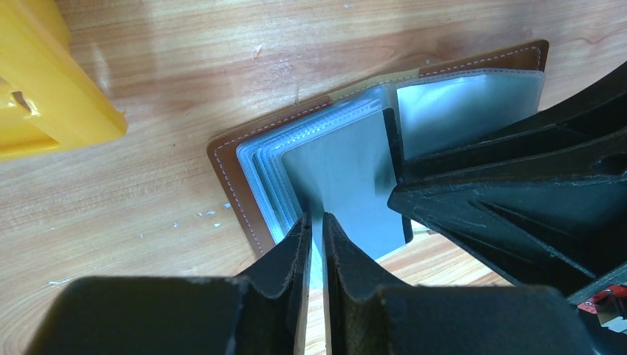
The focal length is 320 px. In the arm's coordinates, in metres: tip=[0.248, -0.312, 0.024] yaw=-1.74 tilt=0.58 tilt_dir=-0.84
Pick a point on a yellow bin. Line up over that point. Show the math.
Yellow bin: pixel (59, 116)
Going straight down, the gripper lands at: (303, 201)
Offset right in the image: about -0.076 m
Offset up in the image: about 0.062 m
Image right, in the arm's axes = (cos(yaw), sin(yaw)) = (cos(-1.74), sin(-1.74)) = (-0.168, -0.986)
Image up, in the arm's axes = (-sin(yaw), cos(yaw)) = (0.986, -0.168)
Move = offset right * image right + offset up * image up = -0.076 * (-0.168, -0.986) + 0.062 * (0.986, -0.168) = (0.074, 0.065) m
Goal = tip + move = (0.248, -0.312) + (0.074, 0.065) = (0.322, -0.247) m
Length of the move = sqrt(0.074^2 + 0.065^2) = 0.098 m
Lined up before the move (within 0.02 m)? 0.098 >= 0.02, so no
